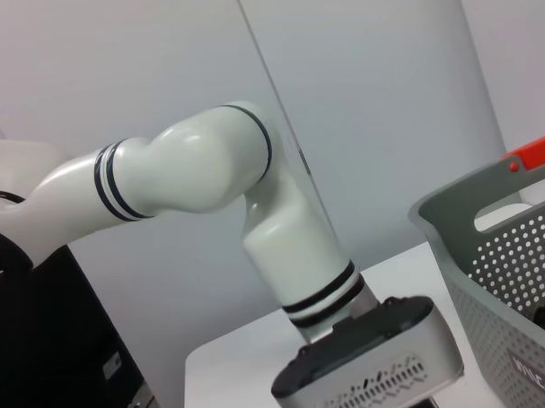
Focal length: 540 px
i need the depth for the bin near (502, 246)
557mm
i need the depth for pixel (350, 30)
828mm
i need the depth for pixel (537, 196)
861mm
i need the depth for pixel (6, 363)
821mm
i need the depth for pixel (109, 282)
918mm
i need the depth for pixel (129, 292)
924mm
